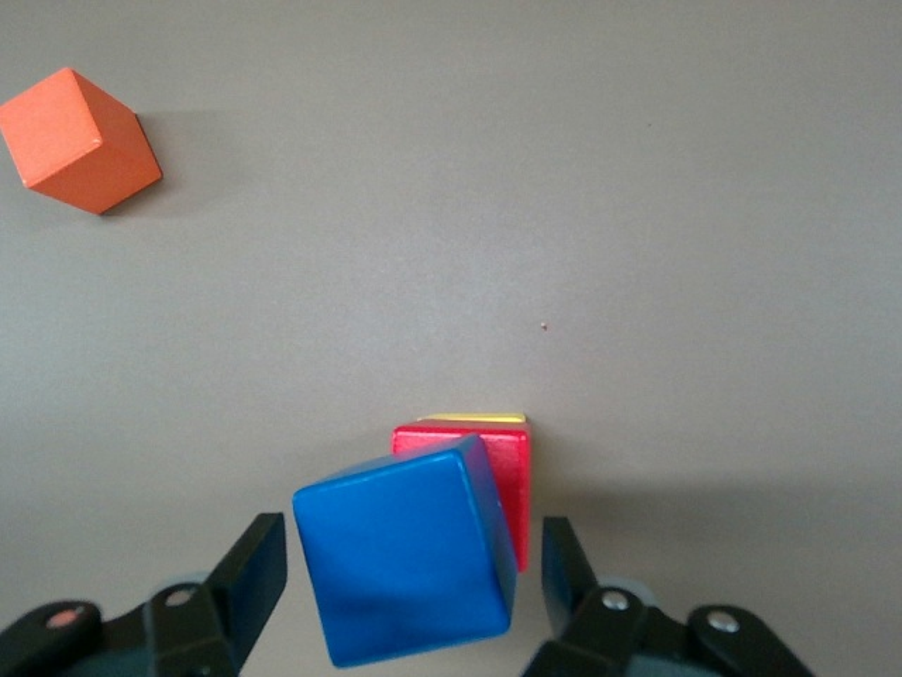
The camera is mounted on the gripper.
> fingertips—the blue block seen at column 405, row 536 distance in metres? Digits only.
0.027
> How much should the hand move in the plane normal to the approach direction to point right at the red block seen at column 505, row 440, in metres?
0.029 to the right / 0.022 up
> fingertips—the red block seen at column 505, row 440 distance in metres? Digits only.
0.045
